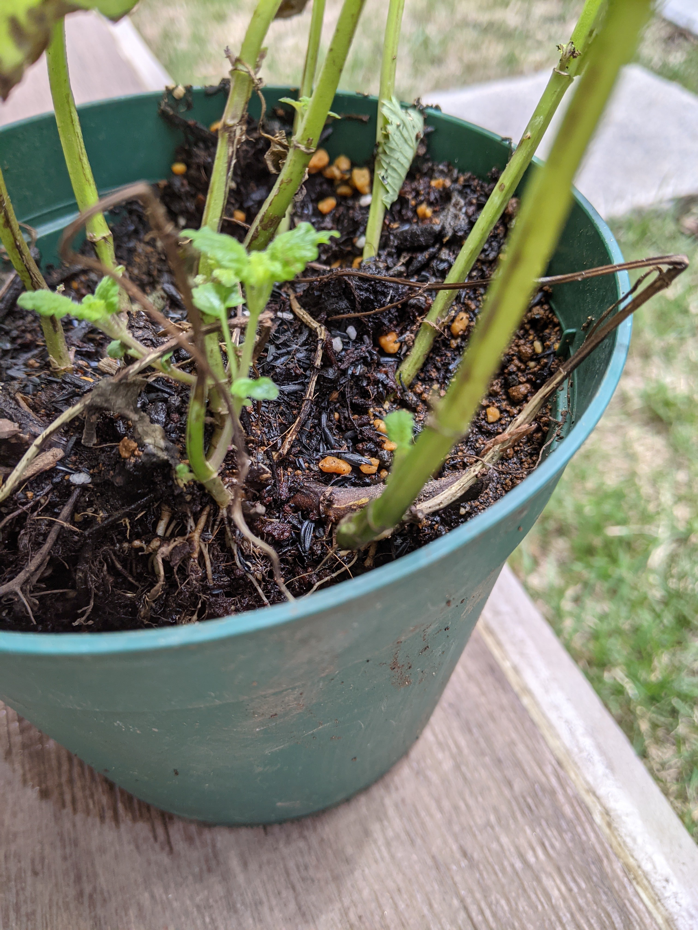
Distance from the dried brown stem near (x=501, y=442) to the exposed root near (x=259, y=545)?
Looks like 9 cm.
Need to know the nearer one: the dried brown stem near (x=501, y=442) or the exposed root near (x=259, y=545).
The exposed root, I think.
